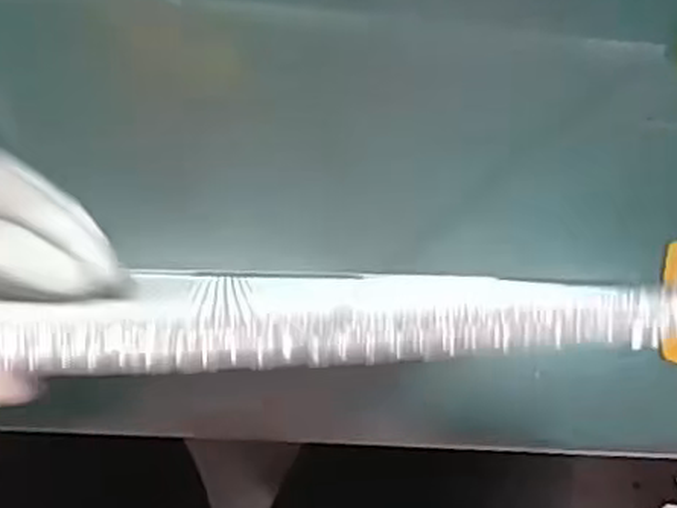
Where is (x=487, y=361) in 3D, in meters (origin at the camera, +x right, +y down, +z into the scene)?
(0.090, 0.066, 0.532)

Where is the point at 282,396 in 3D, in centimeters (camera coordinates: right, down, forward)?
(-3.7, 9.4, 57.0)

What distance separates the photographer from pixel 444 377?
54.5cm

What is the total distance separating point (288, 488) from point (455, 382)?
22.0 cm

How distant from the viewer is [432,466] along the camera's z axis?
2.110ft

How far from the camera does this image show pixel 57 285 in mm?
234

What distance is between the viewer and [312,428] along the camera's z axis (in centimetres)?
57.9

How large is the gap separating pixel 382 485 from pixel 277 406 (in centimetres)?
13.8

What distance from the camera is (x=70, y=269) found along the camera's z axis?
236mm

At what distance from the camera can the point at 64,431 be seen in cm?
57.4

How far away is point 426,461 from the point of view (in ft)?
2.12

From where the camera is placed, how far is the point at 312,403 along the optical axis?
0.57 meters

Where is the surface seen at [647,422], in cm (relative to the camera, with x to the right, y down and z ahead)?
(17.7, 9.7, 50.7)

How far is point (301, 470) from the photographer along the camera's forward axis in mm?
702
